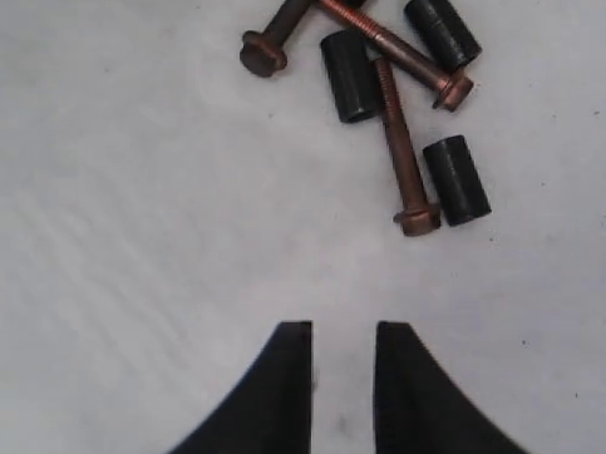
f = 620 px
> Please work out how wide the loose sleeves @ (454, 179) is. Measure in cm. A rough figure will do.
2
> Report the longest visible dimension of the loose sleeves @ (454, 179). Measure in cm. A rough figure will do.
3
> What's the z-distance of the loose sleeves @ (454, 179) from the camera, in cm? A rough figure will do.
25
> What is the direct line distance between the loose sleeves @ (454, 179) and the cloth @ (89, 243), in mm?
144
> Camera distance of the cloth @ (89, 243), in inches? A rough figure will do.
9
